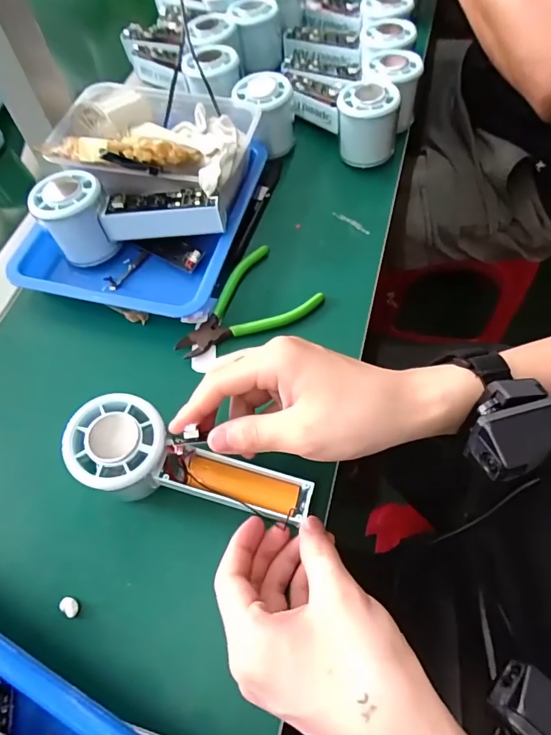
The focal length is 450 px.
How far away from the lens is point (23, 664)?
0.775 feet

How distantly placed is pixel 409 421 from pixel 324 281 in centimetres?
17.9

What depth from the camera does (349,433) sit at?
0.24 meters

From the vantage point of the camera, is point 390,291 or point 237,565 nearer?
point 237,565

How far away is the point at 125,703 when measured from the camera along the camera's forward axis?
0.25 m

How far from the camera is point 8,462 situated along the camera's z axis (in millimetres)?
321

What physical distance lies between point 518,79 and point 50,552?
581mm

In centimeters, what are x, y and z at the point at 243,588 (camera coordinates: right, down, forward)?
(-1.7, 11.5, 23.2)

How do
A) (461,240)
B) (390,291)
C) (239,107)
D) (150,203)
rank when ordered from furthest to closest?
(390,291) > (461,240) > (239,107) > (150,203)

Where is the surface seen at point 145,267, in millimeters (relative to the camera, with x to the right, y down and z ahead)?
(-115, -88, 394)

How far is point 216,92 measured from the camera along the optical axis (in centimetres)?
45.4

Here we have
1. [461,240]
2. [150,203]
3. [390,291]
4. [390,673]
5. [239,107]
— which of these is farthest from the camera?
[390,291]

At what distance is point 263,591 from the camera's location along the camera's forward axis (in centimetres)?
26.3

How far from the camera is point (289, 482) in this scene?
288mm

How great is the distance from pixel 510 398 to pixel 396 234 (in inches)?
19.54

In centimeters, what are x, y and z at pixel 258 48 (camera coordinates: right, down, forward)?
(-2.0, -37.0, 51.7)

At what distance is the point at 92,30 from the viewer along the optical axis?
1.24 metres

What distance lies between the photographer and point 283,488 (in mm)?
286

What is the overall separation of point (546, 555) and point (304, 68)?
0.51 metres

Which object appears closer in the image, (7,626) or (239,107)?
(7,626)

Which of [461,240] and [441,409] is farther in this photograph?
[461,240]

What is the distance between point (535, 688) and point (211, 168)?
370 millimetres

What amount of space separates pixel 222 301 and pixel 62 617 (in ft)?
0.80
